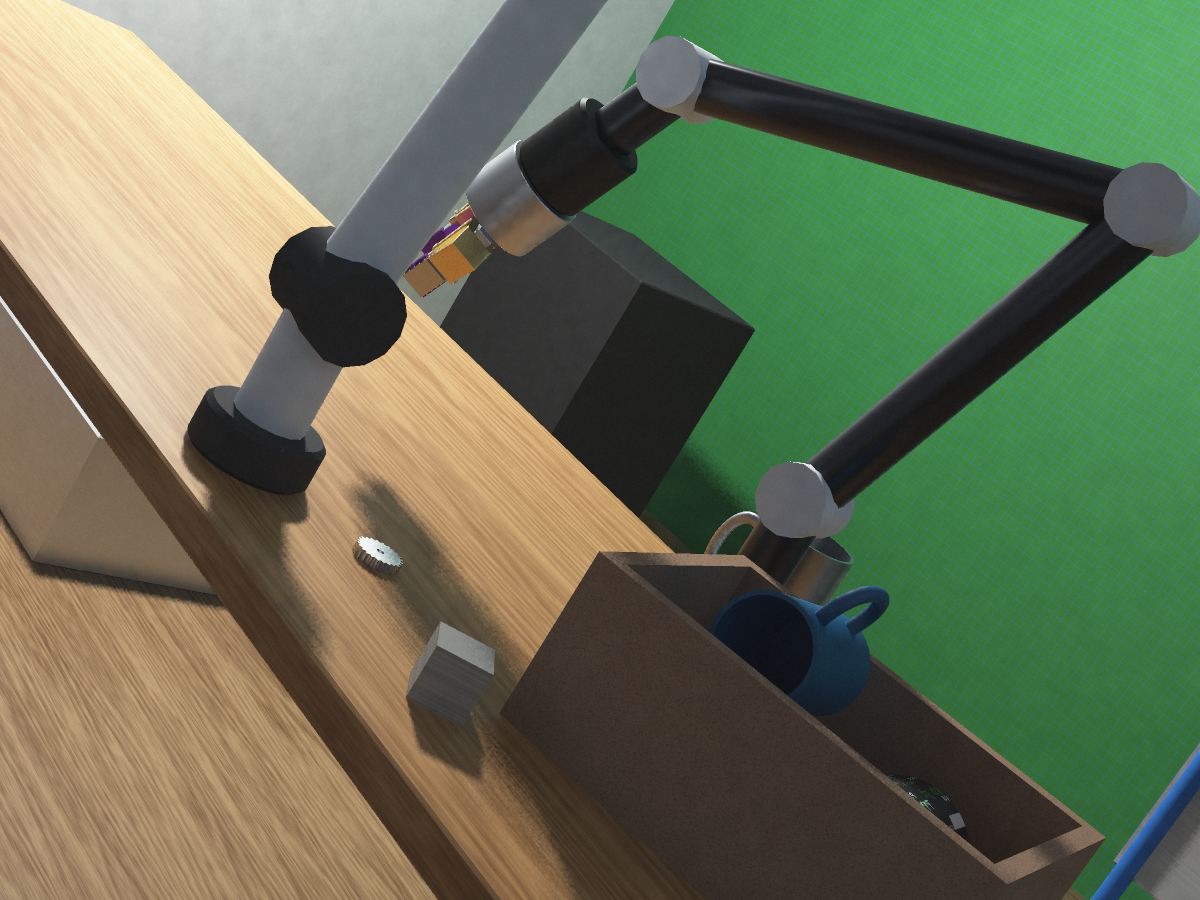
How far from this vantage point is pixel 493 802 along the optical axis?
3.289 ft

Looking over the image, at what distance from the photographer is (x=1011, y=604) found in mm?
4402

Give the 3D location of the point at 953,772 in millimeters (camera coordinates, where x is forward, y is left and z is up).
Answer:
(1163, -224, -204)

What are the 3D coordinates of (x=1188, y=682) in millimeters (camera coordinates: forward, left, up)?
(4111, -1317, -520)

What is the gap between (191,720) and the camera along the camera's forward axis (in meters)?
2.695

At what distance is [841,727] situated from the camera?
3.945 feet

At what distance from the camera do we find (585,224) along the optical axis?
170.85 inches

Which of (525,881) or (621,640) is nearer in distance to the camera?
(525,881)

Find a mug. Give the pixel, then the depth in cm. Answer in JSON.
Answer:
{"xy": [789, 643], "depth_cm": 117.9}

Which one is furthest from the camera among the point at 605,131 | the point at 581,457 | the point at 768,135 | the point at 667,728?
the point at 768,135

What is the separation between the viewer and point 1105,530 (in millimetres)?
4287

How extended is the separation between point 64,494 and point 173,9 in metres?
1.860

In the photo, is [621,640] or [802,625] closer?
[621,640]

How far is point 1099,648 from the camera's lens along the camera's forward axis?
13.946 feet

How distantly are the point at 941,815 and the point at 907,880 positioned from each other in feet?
0.407

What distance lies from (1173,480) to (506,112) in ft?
10.905

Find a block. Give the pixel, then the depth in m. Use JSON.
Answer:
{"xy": [451, 674], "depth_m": 1.059}

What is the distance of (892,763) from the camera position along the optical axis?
1.184 m

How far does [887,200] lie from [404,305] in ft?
12.225
